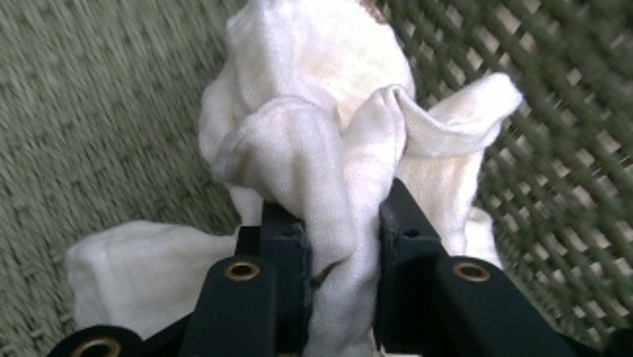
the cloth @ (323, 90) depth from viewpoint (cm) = 10.6
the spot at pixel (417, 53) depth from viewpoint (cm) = 18.3
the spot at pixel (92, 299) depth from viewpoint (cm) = 11.2
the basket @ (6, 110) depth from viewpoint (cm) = 16.9
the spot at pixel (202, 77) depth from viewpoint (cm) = 19.3
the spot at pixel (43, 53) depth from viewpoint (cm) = 18.0
